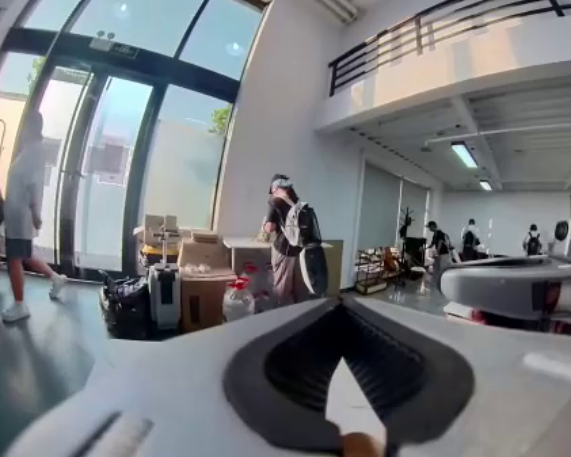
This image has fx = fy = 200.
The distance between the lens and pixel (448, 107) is 160.5 cm.
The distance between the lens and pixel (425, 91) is 125.9 cm.
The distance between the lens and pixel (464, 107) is 125.7 cm.
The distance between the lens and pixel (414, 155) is 338.0 cm.
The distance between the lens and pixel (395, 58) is 167.9 cm.
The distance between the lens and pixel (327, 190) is 298.7 cm.
